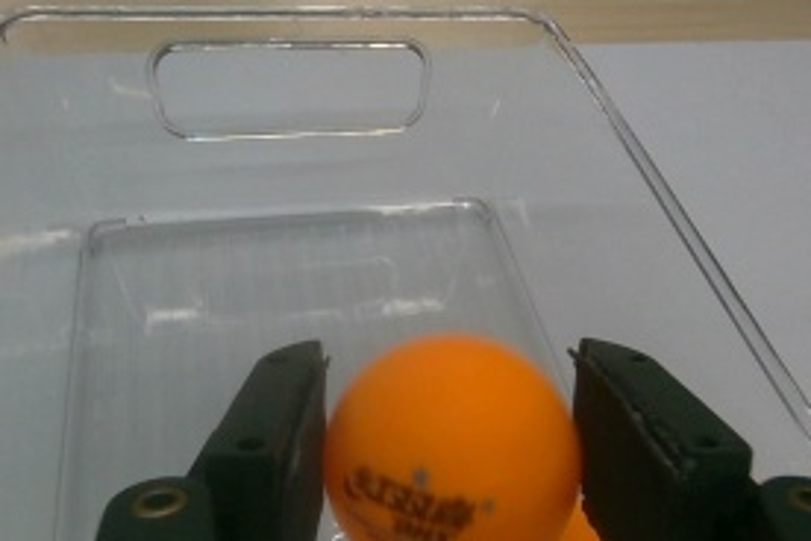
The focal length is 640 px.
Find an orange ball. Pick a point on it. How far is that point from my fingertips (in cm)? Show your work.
Where the fingertips would meet: pixel (442, 395), depth ≈ 11.4 cm
Orange ball: pixel (451, 451), depth ≈ 8.2 cm
Forward = object depth − fingertip depth = 8.2 − 11.4 = -3.2 cm
Right of the fingertips ≈ -0.2 cm
Down from the fingertips ≈ 0.5 cm
Straight-line distance = √(forward² + right² + down²) = √((-3.2)² + (-0.2)² + 0.5²) = 3.2 cm
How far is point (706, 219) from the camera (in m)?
0.268
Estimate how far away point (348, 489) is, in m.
0.088
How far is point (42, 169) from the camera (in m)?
0.244
